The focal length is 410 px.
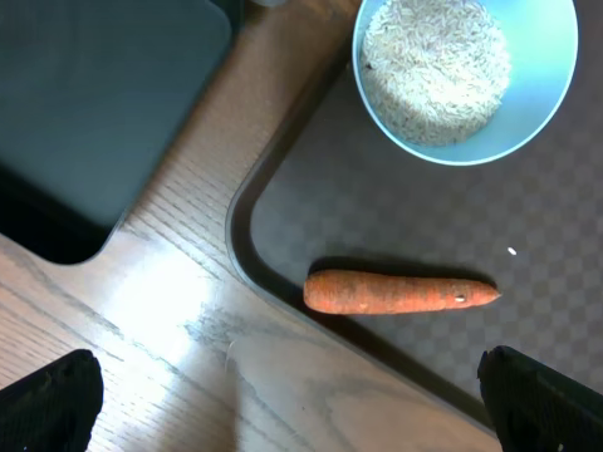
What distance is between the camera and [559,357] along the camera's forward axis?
302 mm

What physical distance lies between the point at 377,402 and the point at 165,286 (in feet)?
0.574

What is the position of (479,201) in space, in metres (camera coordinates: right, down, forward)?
(0.119, -0.016, 0.277)

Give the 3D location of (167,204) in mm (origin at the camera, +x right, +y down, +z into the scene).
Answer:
(-88, -14, 265)

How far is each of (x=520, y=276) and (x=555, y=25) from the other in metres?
0.159

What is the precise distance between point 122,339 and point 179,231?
8.7 centimetres

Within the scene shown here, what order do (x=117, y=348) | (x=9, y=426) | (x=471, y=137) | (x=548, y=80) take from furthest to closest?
1. (x=117, y=348)
2. (x=471, y=137)
3. (x=548, y=80)
4. (x=9, y=426)

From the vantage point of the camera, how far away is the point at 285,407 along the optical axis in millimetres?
296

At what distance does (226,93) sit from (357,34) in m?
0.089

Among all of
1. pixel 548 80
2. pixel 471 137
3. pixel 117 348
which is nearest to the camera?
pixel 548 80

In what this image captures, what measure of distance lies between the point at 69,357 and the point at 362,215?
21.2 centimetres

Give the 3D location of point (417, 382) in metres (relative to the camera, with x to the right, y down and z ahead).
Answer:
(0.083, 0.113, 0.296)

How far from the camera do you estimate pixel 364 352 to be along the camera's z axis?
277 mm

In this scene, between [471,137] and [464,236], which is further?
[464,236]

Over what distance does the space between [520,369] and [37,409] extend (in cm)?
9.3

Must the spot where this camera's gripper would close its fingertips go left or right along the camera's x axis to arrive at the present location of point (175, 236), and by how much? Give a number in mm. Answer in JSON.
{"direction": "left", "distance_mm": 80}

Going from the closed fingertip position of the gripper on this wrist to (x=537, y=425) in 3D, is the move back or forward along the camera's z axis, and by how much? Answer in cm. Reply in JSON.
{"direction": "back", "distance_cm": 1.7}

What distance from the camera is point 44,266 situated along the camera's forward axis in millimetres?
266

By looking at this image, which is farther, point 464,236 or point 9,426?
point 464,236

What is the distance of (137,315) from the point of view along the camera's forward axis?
0.907 feet

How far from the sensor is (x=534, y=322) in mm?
296

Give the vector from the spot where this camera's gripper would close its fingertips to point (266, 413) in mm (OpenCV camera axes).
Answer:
(-21, 103, 201)

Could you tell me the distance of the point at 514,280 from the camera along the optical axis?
0.289m

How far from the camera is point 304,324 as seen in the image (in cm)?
28.6

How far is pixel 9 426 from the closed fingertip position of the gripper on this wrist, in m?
0.053

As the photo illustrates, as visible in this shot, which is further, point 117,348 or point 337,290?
point 117,348

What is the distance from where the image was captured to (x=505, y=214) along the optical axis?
11.03 inches
